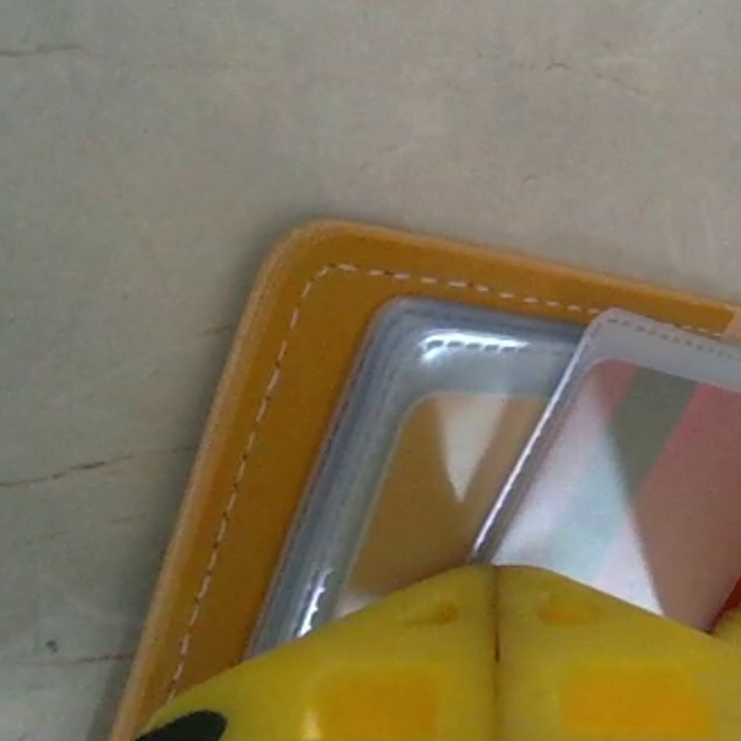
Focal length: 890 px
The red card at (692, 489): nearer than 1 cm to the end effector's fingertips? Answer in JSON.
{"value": false}
